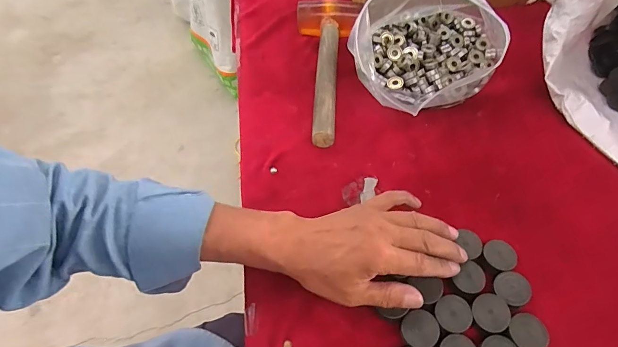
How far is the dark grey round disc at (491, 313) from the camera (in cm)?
34.2
